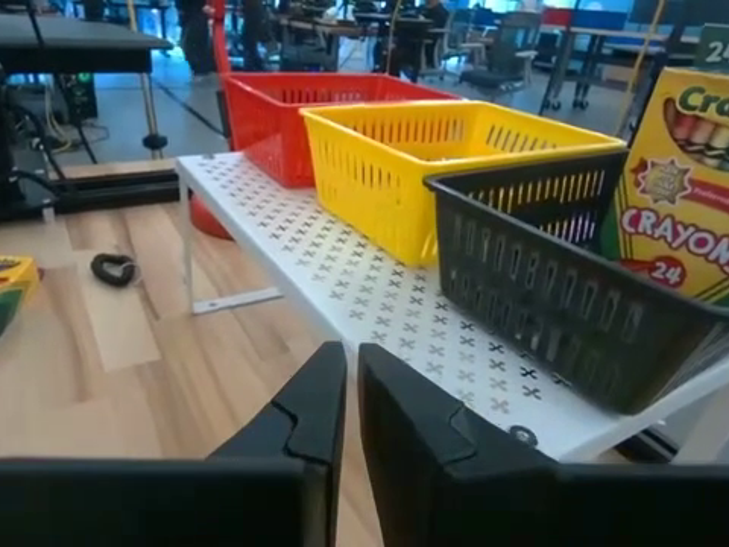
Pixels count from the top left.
**need distance pixel <413, 523> to pixel <342, 63>
A) 64 ft B) 32 ft C) 130 ft D) 16 ft**
D

**depth from camera for pixel <149, 140>
A) 6 ft B) 8 ft C) 4 ft**
C

**I'd like to know the distance between pixel <389, 129> and pixel <187, 125>.
A) 17 ft B) 24 ft C) 12 ft**
C

**how about pixel <389, 129>, is it farther than 2 ft from the camera
A) Yes B) No**
B

**Which would the camera see as farther away: pixel <128, 94> or pixel <342, 63>?
A) pixel <342, 63> B) pixel <128, 94>**
A

